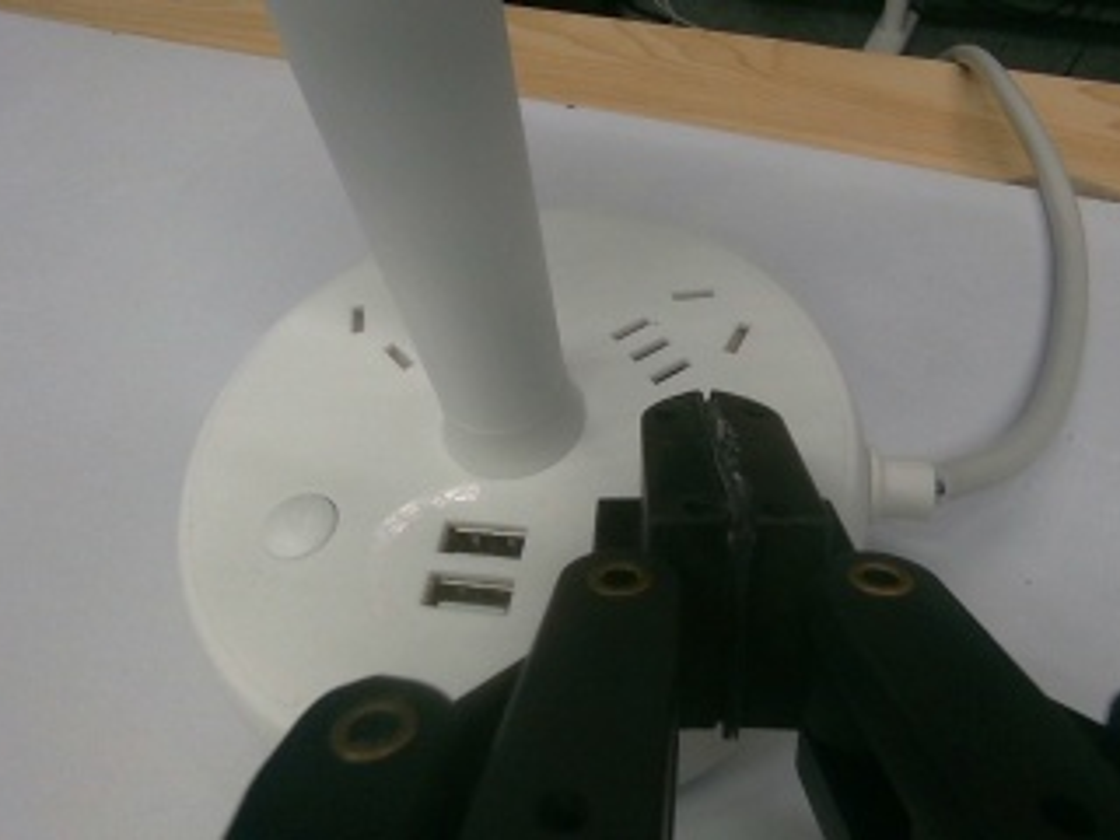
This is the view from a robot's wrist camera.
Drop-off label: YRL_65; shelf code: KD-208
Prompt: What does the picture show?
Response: The picture shows a black gripper above a round white base with USB ports, power sockets and an upright post.

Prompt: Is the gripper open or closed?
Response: The gripper is closed.

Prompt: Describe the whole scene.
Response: A black gripper reaches over a round white base with a thick white post, a round button, two USB ports and several socket slots. A pale cable comes out of the right side of the base and curves over a light wooden edge. The base sits on a white surface.

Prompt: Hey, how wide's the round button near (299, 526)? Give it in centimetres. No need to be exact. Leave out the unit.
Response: 1

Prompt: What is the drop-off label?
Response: YRL_65

